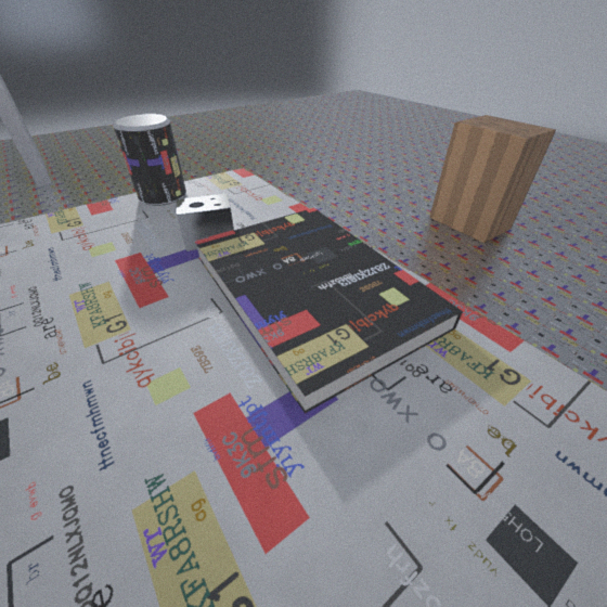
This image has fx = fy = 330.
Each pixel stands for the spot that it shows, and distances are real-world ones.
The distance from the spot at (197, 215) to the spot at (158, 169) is 5.8 in.
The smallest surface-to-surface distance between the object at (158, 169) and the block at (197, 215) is 4.0 in.
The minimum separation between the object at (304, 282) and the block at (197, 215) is 0.3 in.
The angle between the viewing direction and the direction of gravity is 49°.
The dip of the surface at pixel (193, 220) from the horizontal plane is 90°.
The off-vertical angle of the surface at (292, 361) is 90°.
